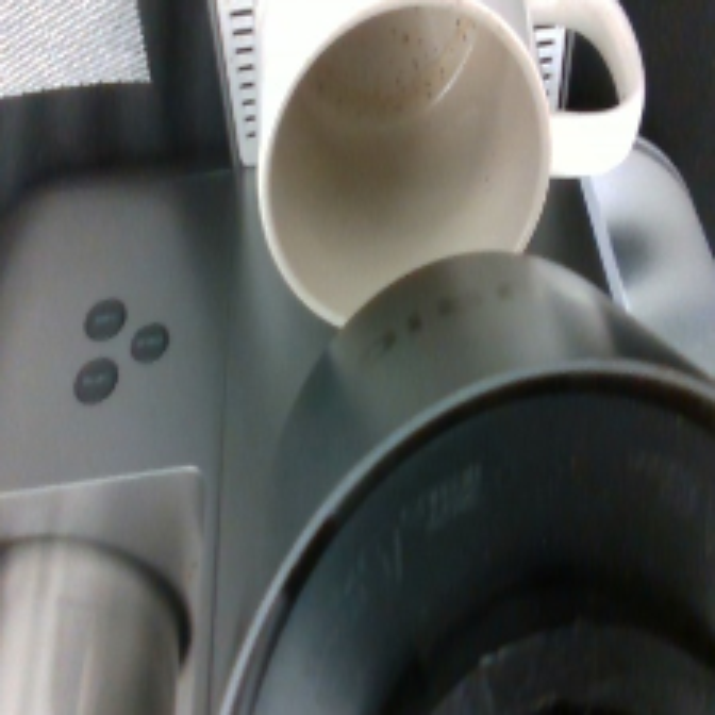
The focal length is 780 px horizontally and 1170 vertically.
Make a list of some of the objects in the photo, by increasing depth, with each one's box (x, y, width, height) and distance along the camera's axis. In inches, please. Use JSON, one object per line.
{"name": "stainless steel cylinder", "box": [0, 543, 179, 172], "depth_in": 11.3}
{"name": "gray coffee machine", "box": [0, 0, 715, 715], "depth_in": 12.1}
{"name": "white mug", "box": [259, 0, 386, 326], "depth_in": 13.0}

